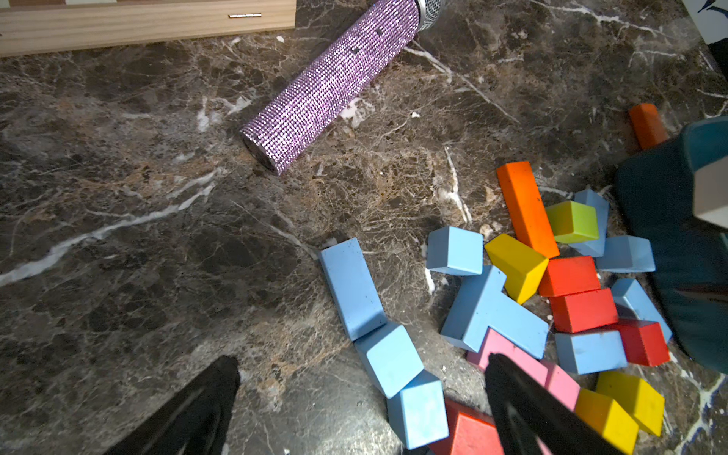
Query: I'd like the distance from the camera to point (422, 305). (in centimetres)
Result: Roughly 20.2 cm.
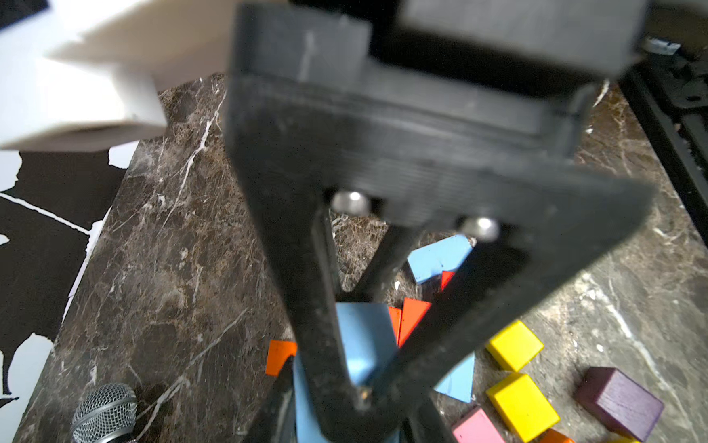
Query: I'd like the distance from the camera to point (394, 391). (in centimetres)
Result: Roughly 6.6 cm.
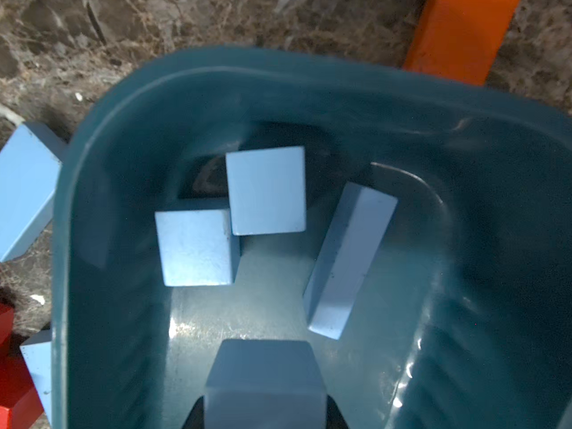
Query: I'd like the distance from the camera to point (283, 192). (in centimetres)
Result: Roughly 11.6 cm.
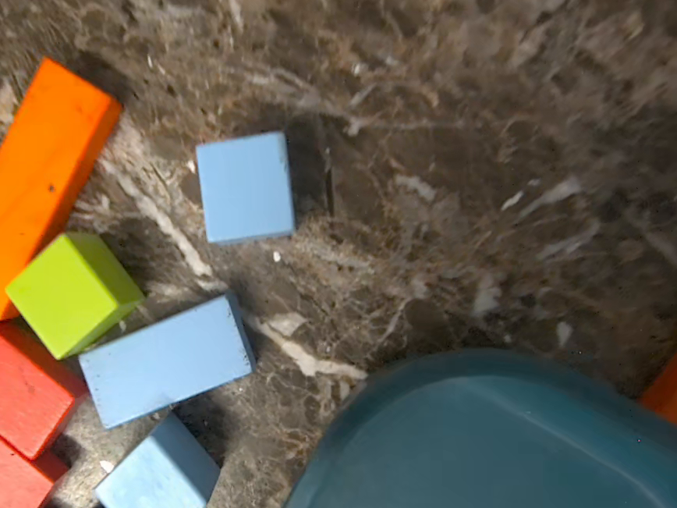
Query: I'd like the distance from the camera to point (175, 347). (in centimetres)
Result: Roughly 18.5 cm.
